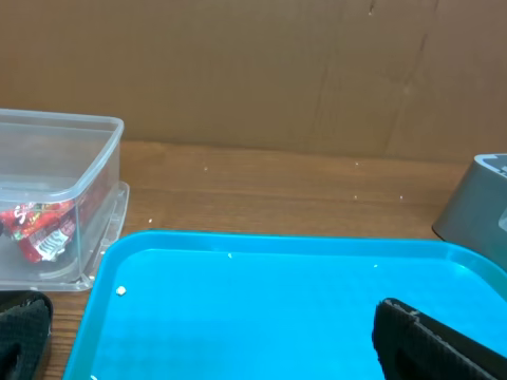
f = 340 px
- if the hand moves 0.1 m straight ahead, does it still fall short of the teal plastic tray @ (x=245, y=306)
- Yep.
- What's the approach-axis offset to the grey plastic dish rack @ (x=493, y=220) from the fingertips, in metres?
- 0.245 m.
- In the left-right direction, how far is the grey plastic dish rack from the fingers, in metres?
- Right by 0.304 m.
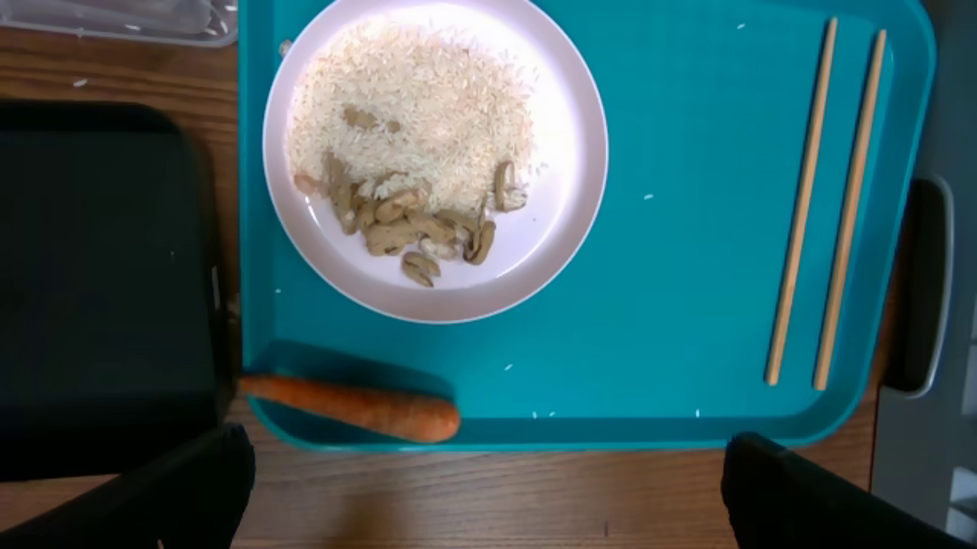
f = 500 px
- if the hand moves 0.4 m straight ahead, does it still fall short of the teal plastic tray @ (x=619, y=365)
- Nope.
- What's the approach-axis offset to the round white plate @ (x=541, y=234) from the fingertips, in metres?
- 0.208 m.
- In the left-right direction, how far is the teal plastic tray from the fingers, in metres?
- Right by 0.085 m.
